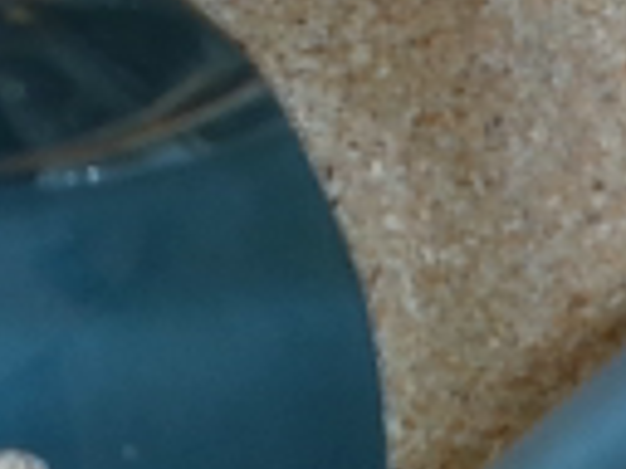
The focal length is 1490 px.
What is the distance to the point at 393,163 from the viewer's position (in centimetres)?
16.0

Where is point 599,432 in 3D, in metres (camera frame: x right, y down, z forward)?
(0.026, 0.018, 0.138)

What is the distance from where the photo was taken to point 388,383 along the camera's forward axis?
16.5 centimetres

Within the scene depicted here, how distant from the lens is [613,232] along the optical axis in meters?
0.160

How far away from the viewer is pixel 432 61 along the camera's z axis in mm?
157

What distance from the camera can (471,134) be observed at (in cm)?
15.9

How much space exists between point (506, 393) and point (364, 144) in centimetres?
3.1

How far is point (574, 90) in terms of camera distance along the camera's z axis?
0.516 ft

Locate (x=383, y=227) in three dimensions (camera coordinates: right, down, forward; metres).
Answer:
(0.008, -0.001, 0.162)

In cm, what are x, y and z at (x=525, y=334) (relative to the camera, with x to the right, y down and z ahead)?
(2.3, 1.1, 16.3)

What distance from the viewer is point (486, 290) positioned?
162 millimetres

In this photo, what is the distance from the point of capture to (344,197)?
0.161 m

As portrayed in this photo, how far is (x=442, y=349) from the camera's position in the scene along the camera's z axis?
0.164 meters

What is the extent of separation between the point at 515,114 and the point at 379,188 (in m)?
0.016
